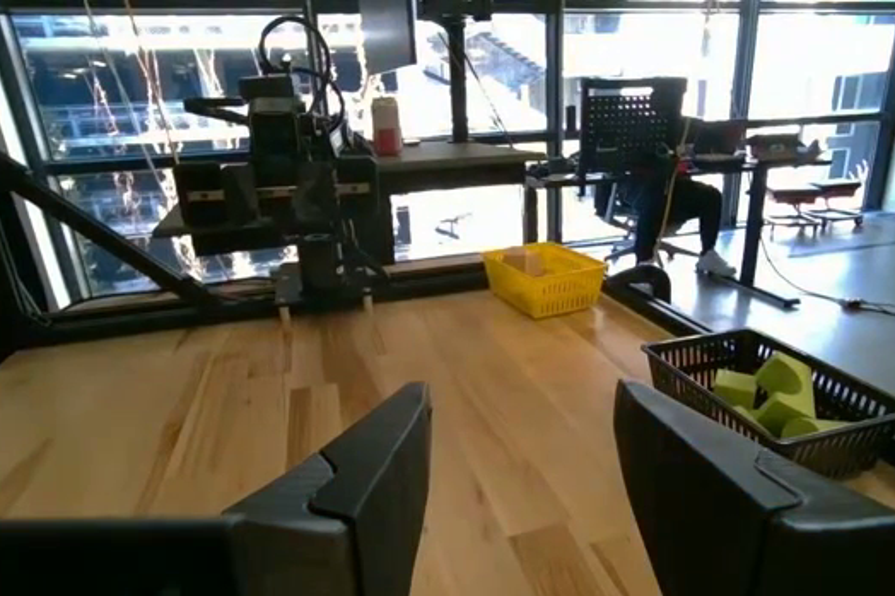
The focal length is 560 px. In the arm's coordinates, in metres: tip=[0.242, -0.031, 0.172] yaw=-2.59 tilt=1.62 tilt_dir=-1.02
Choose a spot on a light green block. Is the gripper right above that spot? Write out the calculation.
Light green block: at (733, 385)
Spot straight below the gripper: below the picture
Gap right in the picture ≈ 0.185 m
Gap up in the picture ≈ 0.297 m
Picture right, in the arm's axes = (cos(yaw), sin(yaw)) = (cos(-2.59), sin(-2.59)) = (-0.852, -0.524)
Picture up, in the arm's axes = (-sin(yaw), cos(yaw)) = (0.524, -0.852)
Move = gap right * picture right + gap up * picture up = 0.185 * (-0.852, -0.524) + 0.297 * (0.524, -0.852) = (-0.002, -0.350) m
Target = tip + move = (0.242, -0.031) + (-0.002, -0.350) = (0.240, -0.381) m
Length of the move = sqrt((-0.002)^2 + (-0.350)^2) = 0.350 m
Lined up (within 0.02 m)? 0.350 >= 0.02, so no
